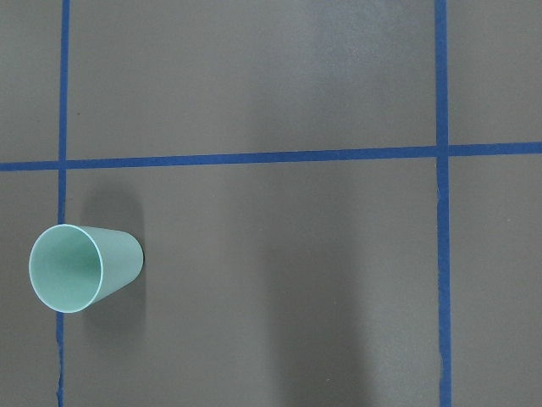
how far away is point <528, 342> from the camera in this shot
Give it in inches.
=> 13.3 inches
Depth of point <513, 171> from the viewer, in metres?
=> 0.345 metres
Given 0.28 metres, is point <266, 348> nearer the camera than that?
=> No
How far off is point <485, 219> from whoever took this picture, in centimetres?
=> 34.9 centimetres
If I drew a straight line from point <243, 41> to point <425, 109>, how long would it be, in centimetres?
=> 19.3 centimetres
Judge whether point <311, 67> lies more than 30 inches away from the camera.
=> No
